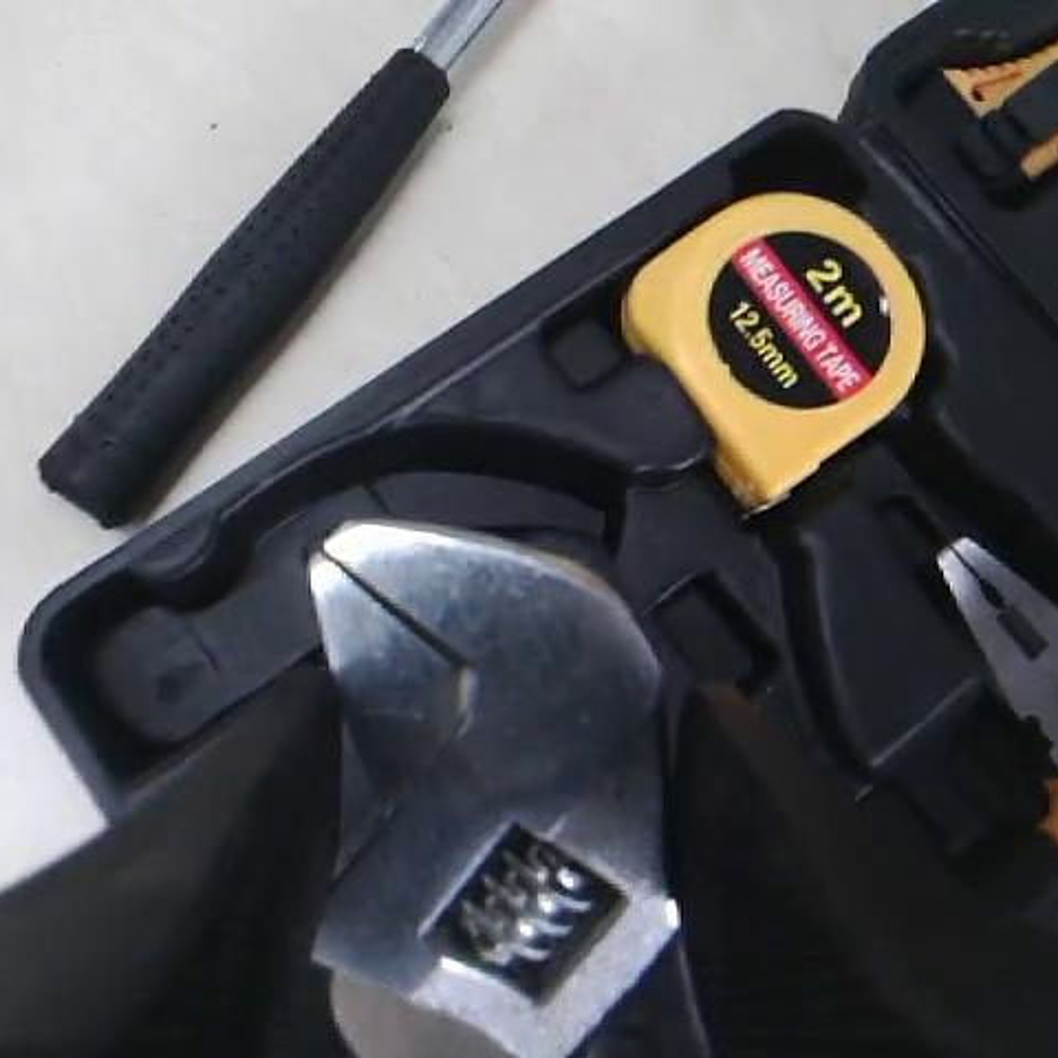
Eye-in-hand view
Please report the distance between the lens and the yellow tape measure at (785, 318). 24.6 centimeters
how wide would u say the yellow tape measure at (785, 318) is 5.9 centimeters
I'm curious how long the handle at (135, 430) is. 13.5 centimeters
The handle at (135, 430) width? 2.3 centimeters
